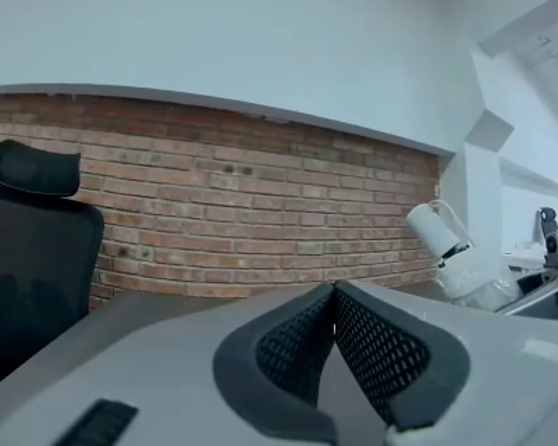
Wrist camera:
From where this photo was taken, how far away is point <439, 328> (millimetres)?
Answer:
58 mm
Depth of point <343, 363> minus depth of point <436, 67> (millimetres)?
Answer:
-375 mm
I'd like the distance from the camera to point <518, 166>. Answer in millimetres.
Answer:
957 mm
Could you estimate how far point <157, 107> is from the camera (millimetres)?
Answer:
781 mm
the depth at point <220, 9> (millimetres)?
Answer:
633 mm
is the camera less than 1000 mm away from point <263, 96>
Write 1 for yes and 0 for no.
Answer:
1
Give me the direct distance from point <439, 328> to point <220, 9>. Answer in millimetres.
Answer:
1144 mm
